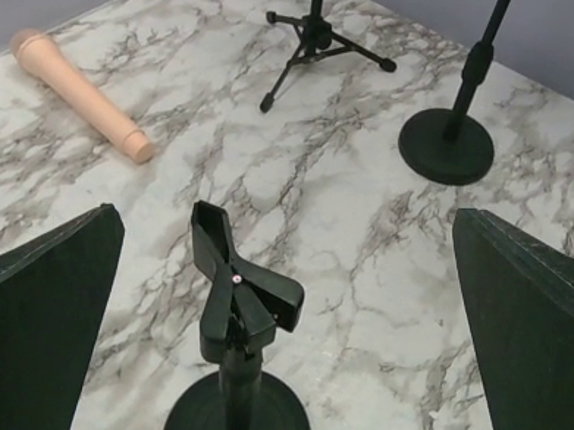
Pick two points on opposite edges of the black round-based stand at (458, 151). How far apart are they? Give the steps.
Actual size ≈ 10.9 cm
Endpoints: (401, 131), (492, 163)
Size in pixels = √((492 - 401)² + (163 - 131)²) = 96 px
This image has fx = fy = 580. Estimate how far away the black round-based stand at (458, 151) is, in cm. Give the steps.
Distance from the camera = focal length · actual size / size in pixels = 580 · 10.9 / 96 = 65.9 cm
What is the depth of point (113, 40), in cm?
74.4
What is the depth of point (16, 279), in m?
0.098
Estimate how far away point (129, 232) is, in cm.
54.4
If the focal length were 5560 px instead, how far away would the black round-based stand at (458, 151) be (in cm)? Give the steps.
Distance from the camera = focal length · actual size / size in pixels = 5560 · 10.9 / 96 = 631.3 cm
